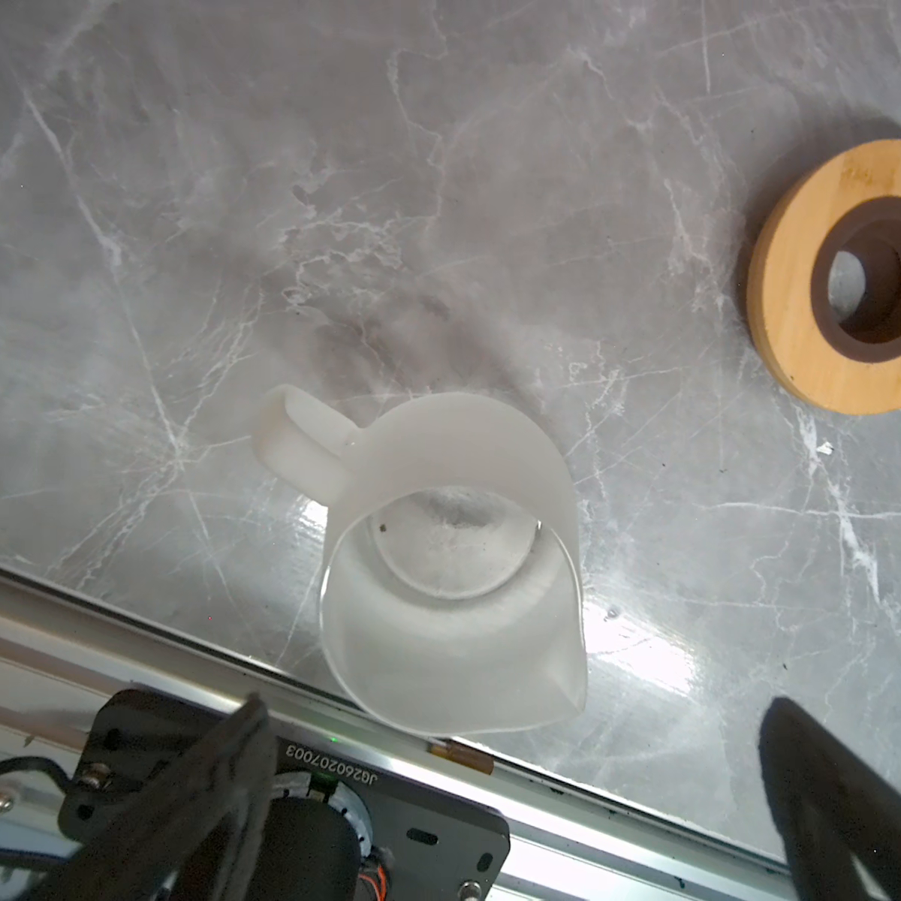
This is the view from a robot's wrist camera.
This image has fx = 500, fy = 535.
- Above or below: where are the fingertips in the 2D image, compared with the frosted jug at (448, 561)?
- below
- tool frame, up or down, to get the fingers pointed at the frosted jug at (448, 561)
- down
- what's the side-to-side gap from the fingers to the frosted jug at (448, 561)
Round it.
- left by 3 cm
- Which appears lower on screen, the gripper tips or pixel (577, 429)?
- the gripper tips
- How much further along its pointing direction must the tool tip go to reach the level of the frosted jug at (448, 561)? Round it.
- about 12 cm
